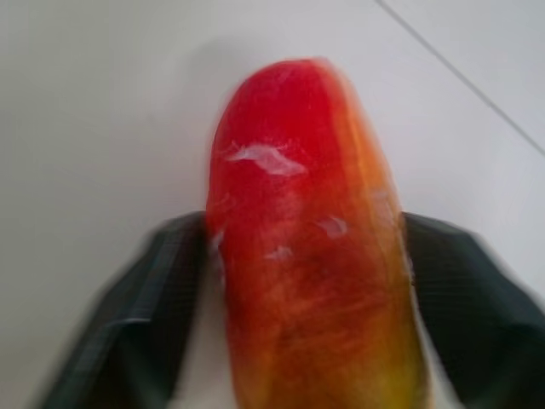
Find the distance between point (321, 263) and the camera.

0.070 meters.

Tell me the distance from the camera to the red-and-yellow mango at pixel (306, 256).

0.070 meters.

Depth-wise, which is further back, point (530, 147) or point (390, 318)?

Point (530, 147).

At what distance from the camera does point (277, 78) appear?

0.084 meters.

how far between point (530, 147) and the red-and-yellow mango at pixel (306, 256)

0.171 meters.

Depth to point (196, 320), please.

0.088 meters.

